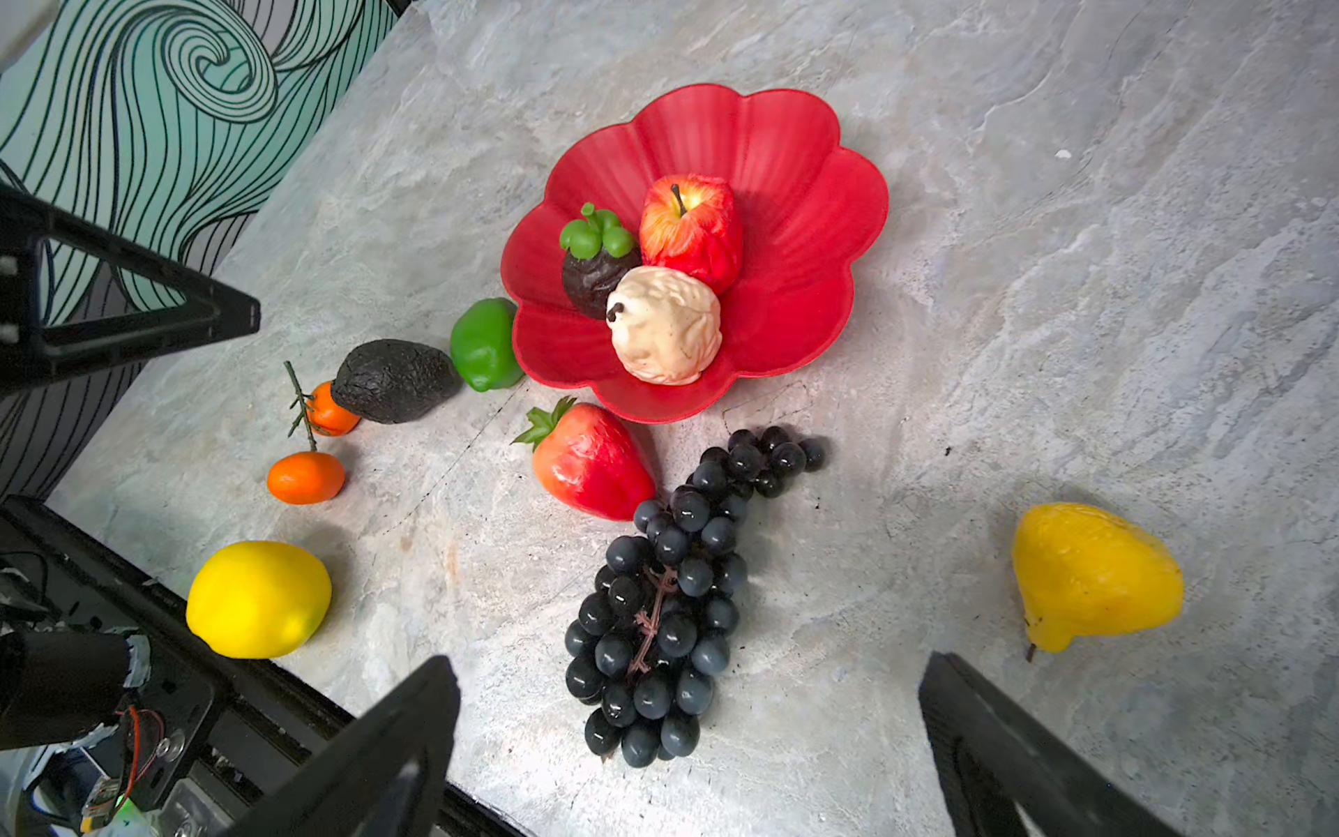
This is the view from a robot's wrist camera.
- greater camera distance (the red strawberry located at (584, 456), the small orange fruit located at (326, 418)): The small orange fruit
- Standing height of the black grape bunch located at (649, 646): 5.4 centimeters
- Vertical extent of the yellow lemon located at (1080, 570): 5.2 centimeters
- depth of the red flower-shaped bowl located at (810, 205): 32.0 centimeters
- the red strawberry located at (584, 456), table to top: 4.9 centimeters
